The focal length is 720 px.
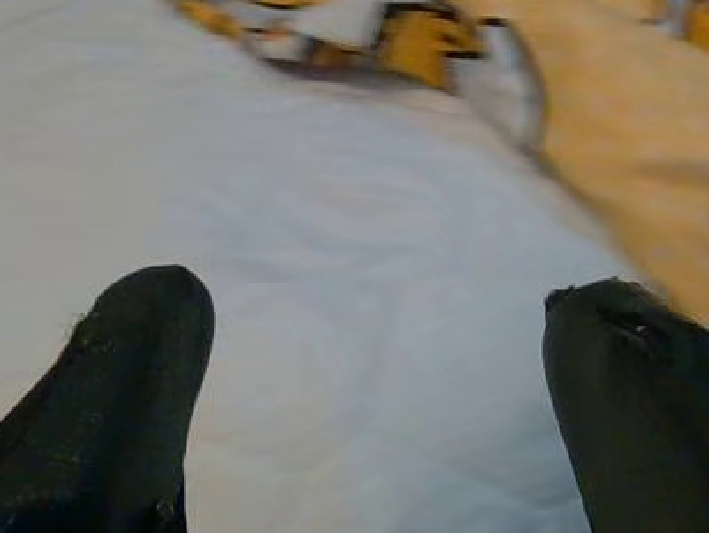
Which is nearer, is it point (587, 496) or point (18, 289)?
point (587, 496)

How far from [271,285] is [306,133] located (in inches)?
5.59

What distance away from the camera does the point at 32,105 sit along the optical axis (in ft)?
1.757

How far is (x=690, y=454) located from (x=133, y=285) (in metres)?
0.067

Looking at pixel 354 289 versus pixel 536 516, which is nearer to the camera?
pixel 536 516

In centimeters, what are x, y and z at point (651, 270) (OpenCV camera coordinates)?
(15.6, 0.2, 38.7)

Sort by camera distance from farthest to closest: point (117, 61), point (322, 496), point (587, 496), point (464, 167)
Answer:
point (117, 61), point (464, 167), point (322, 496), point (587, 496)

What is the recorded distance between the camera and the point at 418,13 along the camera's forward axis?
48.0 centimetres

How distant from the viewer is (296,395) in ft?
1.118

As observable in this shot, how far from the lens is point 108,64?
0.576 metres

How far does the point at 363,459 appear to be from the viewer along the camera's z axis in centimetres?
32.5

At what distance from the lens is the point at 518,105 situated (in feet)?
1.452

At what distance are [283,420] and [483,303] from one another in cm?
12.1

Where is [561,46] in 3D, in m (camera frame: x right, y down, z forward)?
(0.121, -0.128, 0.428)

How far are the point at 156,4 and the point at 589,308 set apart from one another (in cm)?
65.0

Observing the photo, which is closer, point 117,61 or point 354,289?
point 354,289

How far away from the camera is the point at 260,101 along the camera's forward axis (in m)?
0.521

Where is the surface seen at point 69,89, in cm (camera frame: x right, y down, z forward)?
(-22.2, -13.7, 55.1)

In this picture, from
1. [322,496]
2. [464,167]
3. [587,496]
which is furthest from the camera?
[464,167]

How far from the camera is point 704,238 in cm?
37.9

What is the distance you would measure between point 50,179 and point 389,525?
0.312m

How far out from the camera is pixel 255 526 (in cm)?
30.6

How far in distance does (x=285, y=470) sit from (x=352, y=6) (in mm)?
325
